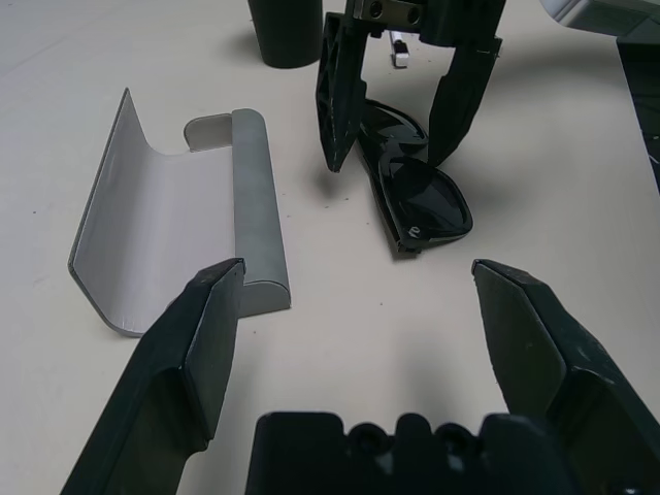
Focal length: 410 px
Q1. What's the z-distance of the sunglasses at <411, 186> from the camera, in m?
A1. approximately 0.230m

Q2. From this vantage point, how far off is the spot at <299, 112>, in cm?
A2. approximately 31.9cm

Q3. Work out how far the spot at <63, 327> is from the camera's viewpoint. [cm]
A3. approximately 20.1cm

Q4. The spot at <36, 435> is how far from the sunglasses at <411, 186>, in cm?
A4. approximately 21.2cm

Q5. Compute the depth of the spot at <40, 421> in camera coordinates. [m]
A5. approximately 0.170m

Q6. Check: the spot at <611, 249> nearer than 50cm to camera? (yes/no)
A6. yes

